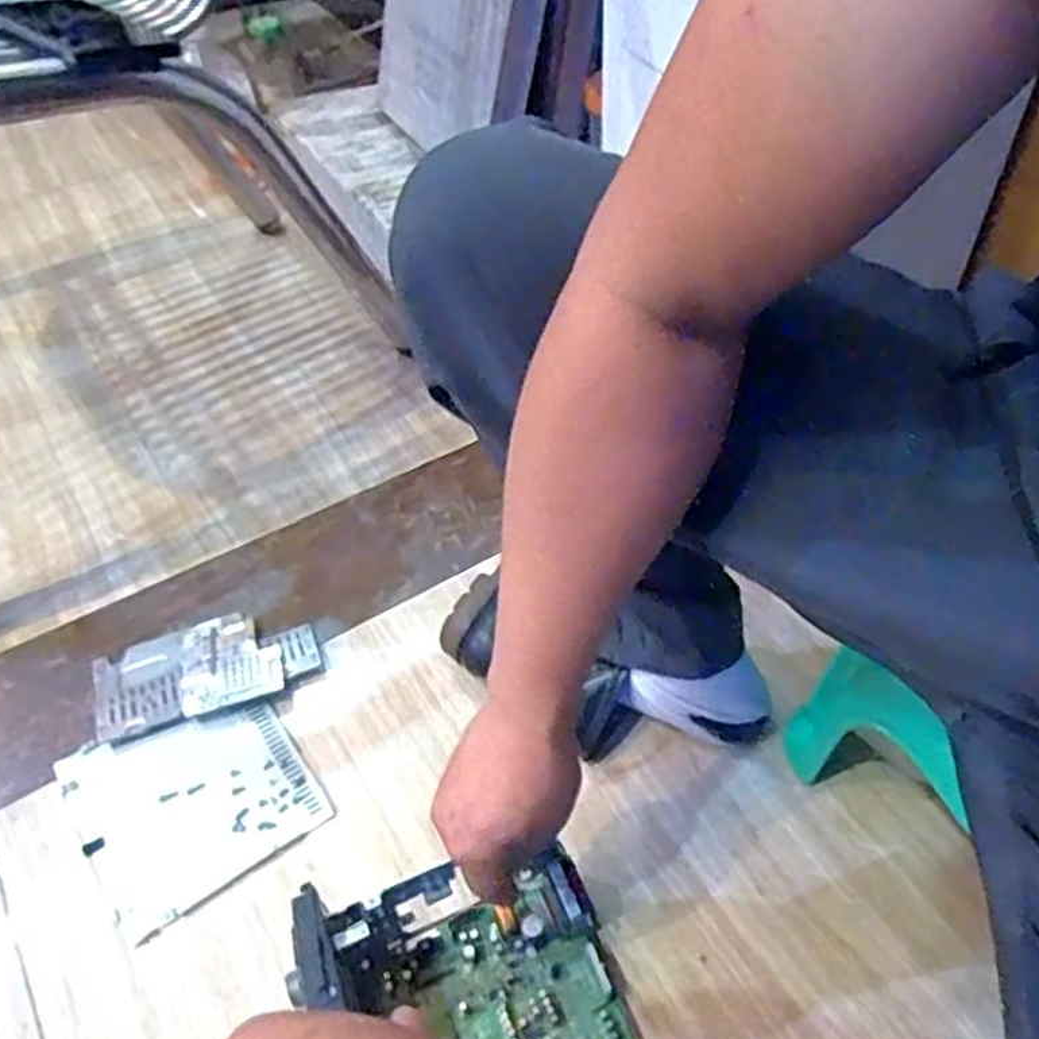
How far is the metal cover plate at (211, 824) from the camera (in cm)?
68.9
